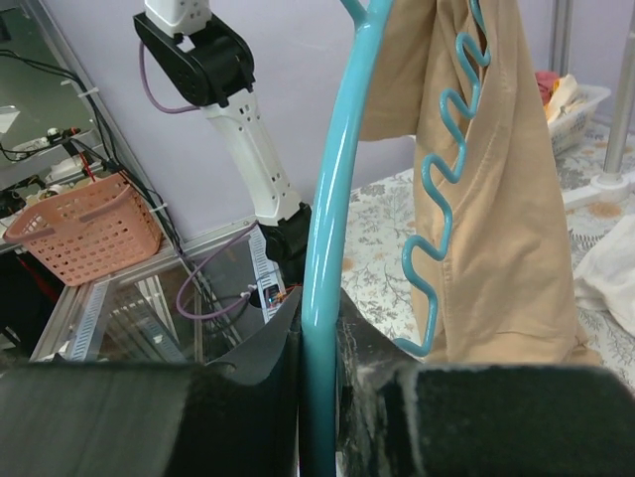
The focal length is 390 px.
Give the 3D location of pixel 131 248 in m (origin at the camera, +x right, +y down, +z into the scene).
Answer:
(-0.439, 0.014, 0.894)

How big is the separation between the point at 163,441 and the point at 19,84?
89.2 cm

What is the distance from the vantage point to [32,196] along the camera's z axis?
45.65 inches

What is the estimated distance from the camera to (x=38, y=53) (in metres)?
0.676

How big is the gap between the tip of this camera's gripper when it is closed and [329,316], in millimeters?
45

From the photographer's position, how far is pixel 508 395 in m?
0.033

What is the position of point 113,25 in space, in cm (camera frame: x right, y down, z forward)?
(-37.3, -39.1, 69.0)

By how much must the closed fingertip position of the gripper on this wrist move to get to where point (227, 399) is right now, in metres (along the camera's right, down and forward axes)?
(-0.009, -0.001, -0.107)

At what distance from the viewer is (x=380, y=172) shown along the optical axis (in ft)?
3.201

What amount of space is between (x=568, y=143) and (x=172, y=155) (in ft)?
2.744

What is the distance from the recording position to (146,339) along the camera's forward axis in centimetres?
84.1

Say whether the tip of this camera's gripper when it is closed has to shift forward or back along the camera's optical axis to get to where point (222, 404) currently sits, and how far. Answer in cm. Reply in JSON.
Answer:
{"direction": "back", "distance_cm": 10.9}

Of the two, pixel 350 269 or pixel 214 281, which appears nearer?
pixel 350 269

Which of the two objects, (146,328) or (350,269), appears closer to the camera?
(350,269)

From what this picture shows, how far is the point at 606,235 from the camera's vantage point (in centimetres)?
59.7

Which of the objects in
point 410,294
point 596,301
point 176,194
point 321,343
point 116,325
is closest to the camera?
point 321,343

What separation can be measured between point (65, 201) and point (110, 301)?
0.294m

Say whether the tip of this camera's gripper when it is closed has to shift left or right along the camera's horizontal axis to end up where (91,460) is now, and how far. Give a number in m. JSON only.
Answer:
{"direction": "left", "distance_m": 0.017}

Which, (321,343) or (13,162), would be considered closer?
(321,343)

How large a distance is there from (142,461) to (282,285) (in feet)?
2.277

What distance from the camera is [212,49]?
469 millimetres

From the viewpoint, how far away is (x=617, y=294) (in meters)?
0.468

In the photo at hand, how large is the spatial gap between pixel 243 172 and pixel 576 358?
0.486 m

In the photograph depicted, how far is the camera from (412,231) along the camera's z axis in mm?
744

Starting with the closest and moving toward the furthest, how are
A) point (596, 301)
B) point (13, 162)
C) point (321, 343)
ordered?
point (321, 343) → point (596, 301) → point (13, 162)

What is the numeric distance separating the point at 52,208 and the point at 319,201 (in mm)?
1056

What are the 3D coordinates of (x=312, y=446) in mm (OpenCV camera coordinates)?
(-2, 50, 95)
